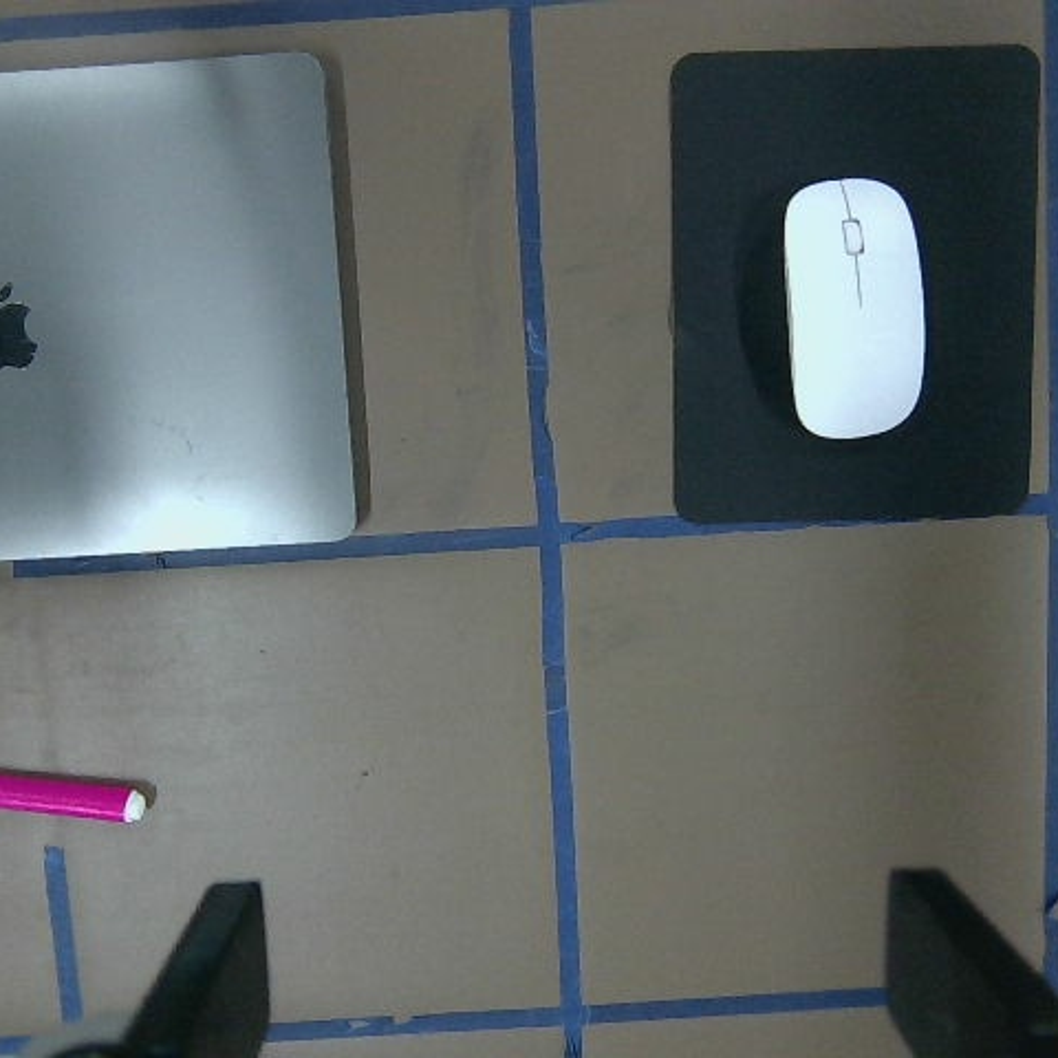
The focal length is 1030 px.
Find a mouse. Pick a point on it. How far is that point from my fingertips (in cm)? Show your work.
Where the fingertips would meet: at (569, 898), depth ≈ 16.0 cm
Mouse: at (849, 230), depth ≈ 43.7 cm
Ahead = object depth - fingertip depth = 43.7 - 16.0 = 27.7 cm
Right of the fingertips ≈ 14.0 cm
Down from the fingertips ≈ -18.5 cm
Total distance = √(ahead² + right² + down²) = √(27.7² + 14.0² + (-18.5)²) = 36.1 cm
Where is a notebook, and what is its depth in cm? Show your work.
Position in the image: (65, 307)
Edges: (42, 72), (70, 554)
Size in pixels = √((70 - 42)² + (554 - 72)²) = 483 px
Actual size ≈ 21.2 cm
Distance from the camera = focal length · actual size / size in pixels = 1030 · 21.2 / 483 = 45.2 cm
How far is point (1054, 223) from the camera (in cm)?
46.0
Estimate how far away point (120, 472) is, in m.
0.47
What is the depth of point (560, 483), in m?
0.47
